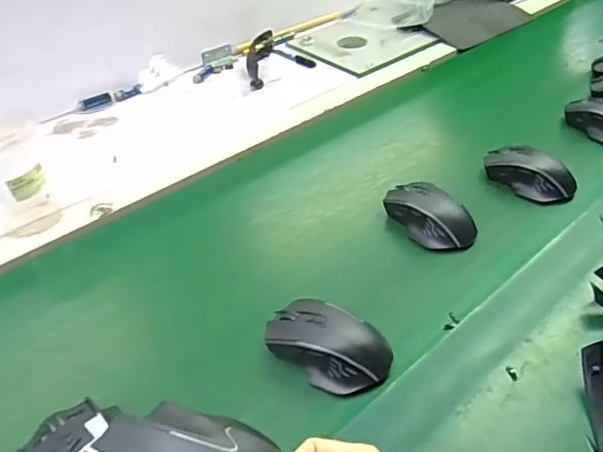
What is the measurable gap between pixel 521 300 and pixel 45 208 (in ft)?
1.817

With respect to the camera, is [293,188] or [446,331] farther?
[293,188]

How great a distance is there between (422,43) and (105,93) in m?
0.542

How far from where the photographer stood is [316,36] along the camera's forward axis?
1.029 metres

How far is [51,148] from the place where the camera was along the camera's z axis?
79.7 cm

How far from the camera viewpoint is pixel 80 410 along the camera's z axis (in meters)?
0.476

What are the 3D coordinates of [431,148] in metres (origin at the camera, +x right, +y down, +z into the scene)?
(0.186, -0.109, 0.749)

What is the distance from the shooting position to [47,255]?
2.245 feet

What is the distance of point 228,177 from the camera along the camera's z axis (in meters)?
0.713

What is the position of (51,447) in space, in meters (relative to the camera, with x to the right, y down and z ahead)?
(-0.179, 0.162, 0.441)

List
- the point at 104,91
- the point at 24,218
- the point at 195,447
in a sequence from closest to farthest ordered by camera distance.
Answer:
the point at 195,447 → the point at 24,218 → the point at 104,91

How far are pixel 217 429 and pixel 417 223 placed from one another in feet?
1.079

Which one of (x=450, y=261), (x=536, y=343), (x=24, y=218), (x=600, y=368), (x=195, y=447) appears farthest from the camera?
(x=24, y=218)

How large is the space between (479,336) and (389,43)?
668mm

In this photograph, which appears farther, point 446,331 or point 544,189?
point 544,189

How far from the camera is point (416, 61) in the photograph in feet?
3.057

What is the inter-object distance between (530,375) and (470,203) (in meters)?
0.248

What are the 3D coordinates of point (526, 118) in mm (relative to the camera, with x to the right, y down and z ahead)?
(346, -164, 795)

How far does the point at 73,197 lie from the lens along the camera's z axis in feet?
2.369

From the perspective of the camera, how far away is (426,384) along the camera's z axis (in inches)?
18.59

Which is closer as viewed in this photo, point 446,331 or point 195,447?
point 195,447

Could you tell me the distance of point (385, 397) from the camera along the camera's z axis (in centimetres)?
47.1

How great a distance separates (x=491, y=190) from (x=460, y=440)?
334 millimetres
